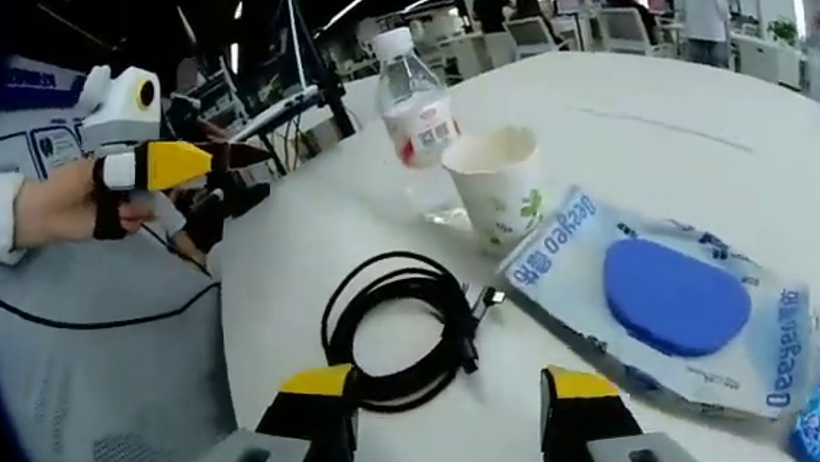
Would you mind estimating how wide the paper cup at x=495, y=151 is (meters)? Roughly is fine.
About 0.05 m across.
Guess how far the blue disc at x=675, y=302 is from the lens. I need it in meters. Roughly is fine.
That's 0.14 m.
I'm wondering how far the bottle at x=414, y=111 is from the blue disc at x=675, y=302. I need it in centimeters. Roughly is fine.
Roughly 22 cm.
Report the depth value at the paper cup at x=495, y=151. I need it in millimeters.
It's roughly 218 mm from the lens.
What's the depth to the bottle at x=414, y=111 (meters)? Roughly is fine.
It's 0.22 m away.
